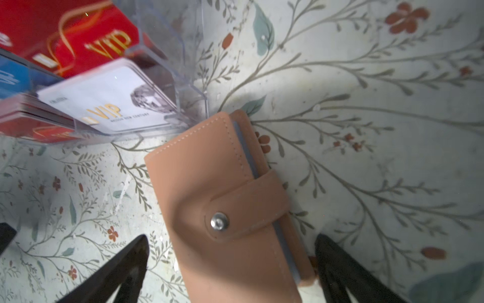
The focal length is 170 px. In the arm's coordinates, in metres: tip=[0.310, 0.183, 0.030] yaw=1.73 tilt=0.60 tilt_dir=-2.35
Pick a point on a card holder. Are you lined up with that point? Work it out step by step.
Card holder: at (234, 267)
Where the gripper would land, going straight down: (231, 244)
Error right in the picture ≈ 0.002 m
Error up in the picture ≈ -0.011 m
Picture right, in the arm's axes = (cos(yaw), sin(yaw)) = (cos(1.73), sin(1.73)) = (-0.159, 0.987)
Picture up, in the arm's axes = (-sin(yaw), cos(yaw)) = (-0.987, -0.159)
Move = error right * picture right + error up * picture up = 0.002 * (-0.159, 0.987) + (-0.011) * (-0.987, -0.159) = (0.011, 0.004) m
Goal = tip + move = (0.310, 0.183) + (0.011, 0.004) = (0.321, 0.187) m
Distance to move = sqrt(0.011^2 + 0.004^2) = 0.012 m
Lined up (within 0.02 m)? 0.012 < 0.02, so yes
